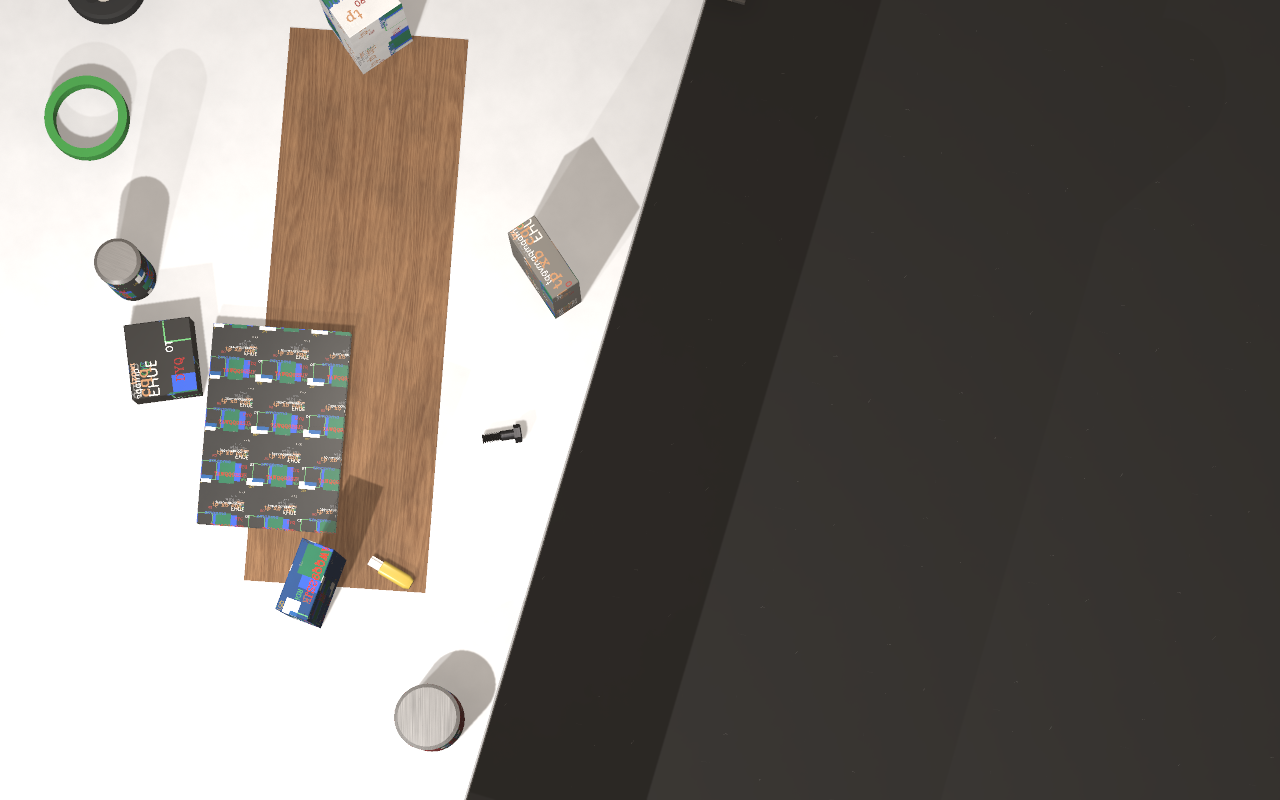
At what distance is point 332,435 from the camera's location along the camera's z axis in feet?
13.131

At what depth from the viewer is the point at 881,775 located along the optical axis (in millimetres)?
4901

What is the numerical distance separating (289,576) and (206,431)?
0.258 meters

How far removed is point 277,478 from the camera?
13.112ft

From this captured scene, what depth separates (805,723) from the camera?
491.0cm

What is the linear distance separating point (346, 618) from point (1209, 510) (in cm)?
149.4

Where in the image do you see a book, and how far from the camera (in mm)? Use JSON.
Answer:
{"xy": [274, 428], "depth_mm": 4003}

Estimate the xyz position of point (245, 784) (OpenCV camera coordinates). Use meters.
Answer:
(-0.452, 0.441, 3.973)

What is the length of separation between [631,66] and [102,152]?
0.625 metres

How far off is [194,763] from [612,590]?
107.6 cm

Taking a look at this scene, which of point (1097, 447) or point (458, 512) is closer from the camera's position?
point (458, 512)

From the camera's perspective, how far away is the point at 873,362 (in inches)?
195.66

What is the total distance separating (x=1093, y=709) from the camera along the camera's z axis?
16.113 feet

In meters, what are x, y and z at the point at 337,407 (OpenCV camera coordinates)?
(-0.349, 0.009, 4.006)

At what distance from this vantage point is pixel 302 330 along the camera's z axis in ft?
13.178

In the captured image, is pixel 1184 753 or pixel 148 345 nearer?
pixel 148 345

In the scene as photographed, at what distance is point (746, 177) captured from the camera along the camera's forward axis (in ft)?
16.409

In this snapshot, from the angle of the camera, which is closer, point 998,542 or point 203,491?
point 203,491
